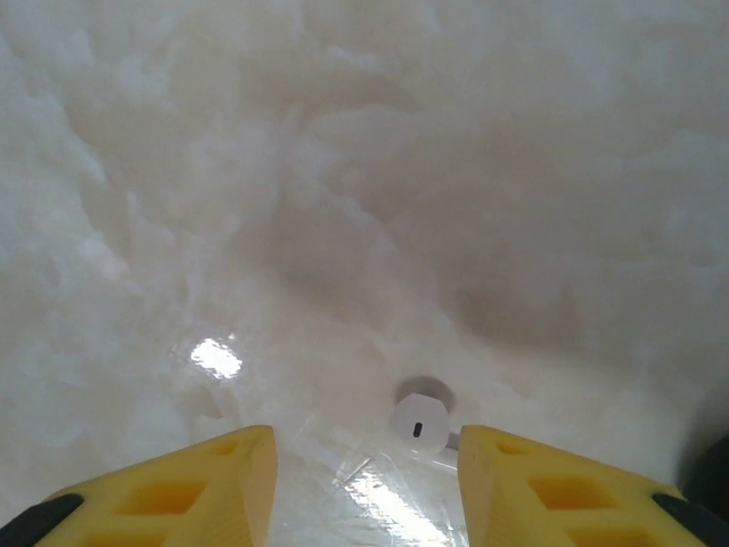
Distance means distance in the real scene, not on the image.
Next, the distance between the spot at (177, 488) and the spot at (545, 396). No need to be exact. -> Approximately 9cm.
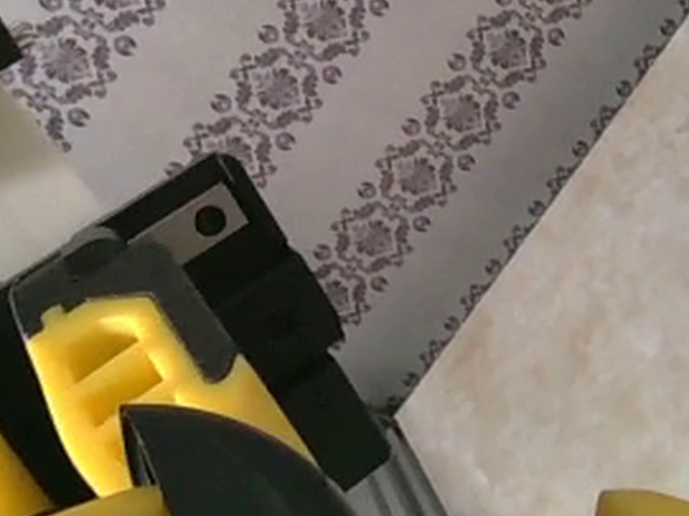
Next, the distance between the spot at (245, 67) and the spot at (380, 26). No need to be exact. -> Approximately 10cm.
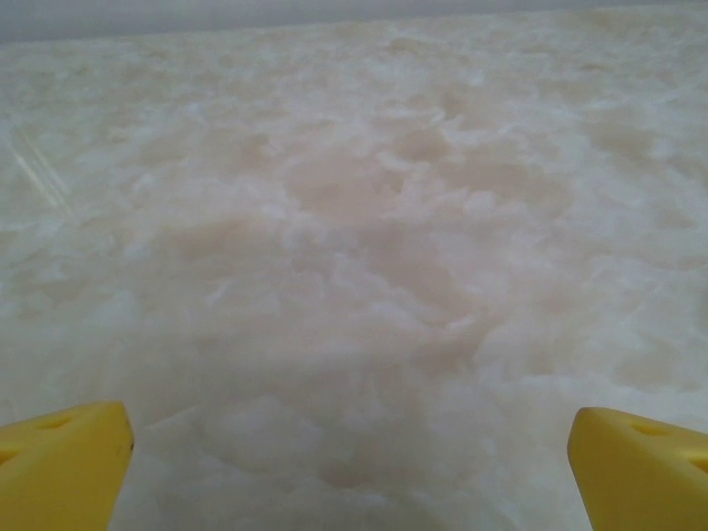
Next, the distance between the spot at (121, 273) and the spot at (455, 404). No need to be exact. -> Approximately 18cm.
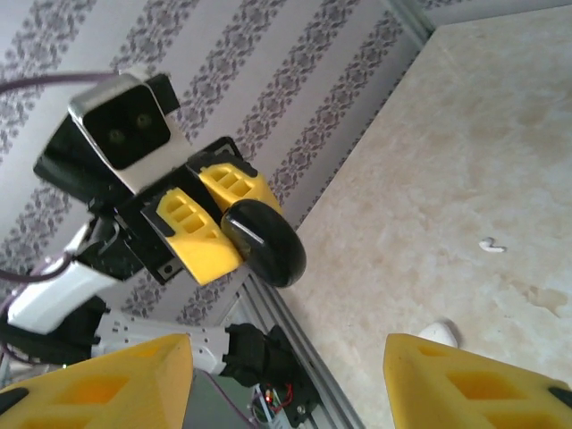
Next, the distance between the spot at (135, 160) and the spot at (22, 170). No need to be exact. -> Approximately 60cm.
